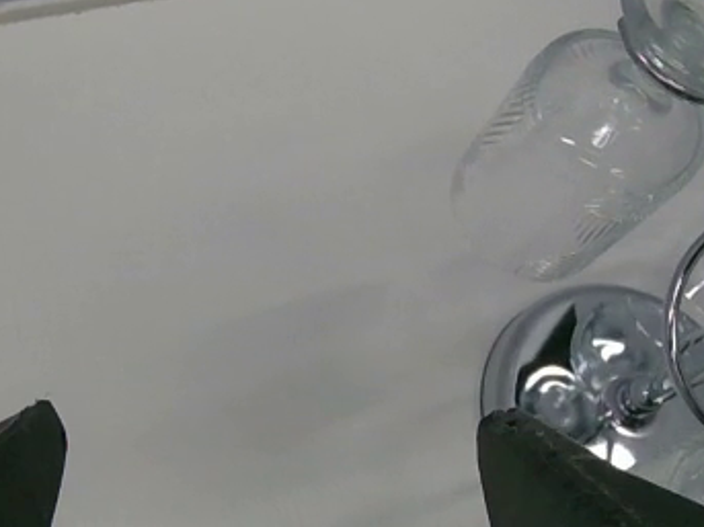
(1) Out of the surface at column 237, row 128 and the surface at column 549, row 245, which one is the farther away?
Solution: the surface at column 237, row 128
(2) Estimate the distance from the camera to the surface at column 89, row 245. A rough figure will do. Don't use digits.
Solution: four hundred thirty-nine millimetres
(3) Checking: how far is the surface at column 403, row 361 from the surface at column 284, row 220? A rough figure will do. Don't use digits.
Solution: one hundred seven millimetres
(4) So how far away from us is the surface at column 403, row 361 in this picture? A rough figure will do. Don't use digits.
Solution: four hundred forty-one millimetres
(5) What depth would a depth sensor at the camera report for the surface at column 113, row 232? A rough figure will do. Don't use digits.
Solution: four hundred forty-five millimetres
